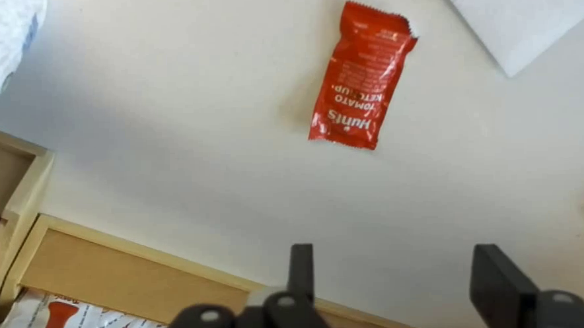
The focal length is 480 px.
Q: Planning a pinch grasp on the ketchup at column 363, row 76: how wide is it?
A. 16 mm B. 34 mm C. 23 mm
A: B
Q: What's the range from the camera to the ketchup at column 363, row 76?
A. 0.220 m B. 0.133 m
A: A
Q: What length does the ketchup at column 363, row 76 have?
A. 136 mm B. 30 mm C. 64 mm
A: C
